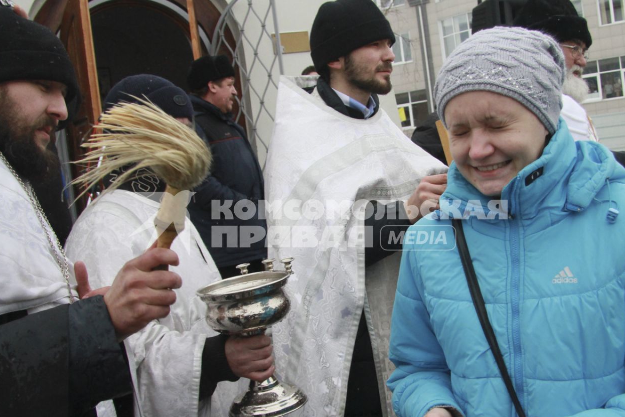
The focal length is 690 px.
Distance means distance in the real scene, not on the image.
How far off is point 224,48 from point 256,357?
4.91 metres

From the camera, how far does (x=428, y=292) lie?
1.81m

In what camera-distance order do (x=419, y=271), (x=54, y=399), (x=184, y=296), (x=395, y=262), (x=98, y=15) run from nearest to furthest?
(x=54, y=399) < (x=419, y=271) < (x=184, y=296) < (x=395, y=262) < (x=98, y=15)

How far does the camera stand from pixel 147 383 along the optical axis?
2055 millimetres

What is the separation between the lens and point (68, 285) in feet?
6.17

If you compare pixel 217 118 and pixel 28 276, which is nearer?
pixel 28 276

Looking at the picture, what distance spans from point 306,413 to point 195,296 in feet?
1.98

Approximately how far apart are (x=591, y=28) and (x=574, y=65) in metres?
23.4

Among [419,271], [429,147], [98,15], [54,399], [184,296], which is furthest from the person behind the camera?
[98,15]

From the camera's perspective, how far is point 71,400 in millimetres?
1586

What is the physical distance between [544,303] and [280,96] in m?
1.76

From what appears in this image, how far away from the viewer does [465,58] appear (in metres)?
1.71

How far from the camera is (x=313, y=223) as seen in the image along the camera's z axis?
8.66ft

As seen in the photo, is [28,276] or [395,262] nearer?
[28,276]

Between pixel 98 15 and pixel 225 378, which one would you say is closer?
pixel 225 378

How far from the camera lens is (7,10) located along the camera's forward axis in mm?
2141

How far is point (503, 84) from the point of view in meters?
1.65

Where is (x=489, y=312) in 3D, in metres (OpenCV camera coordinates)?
(0.43, 0.25, 1.68)

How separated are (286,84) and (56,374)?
71.8 inches

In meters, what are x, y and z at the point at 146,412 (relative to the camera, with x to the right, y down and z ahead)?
(-0.50, 0.61, 2.06)

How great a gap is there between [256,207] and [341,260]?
2.08 metres

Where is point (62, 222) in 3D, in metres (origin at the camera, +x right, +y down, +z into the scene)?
(-0.98, 0.06, 2.73)

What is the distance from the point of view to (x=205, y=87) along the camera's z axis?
5.28m
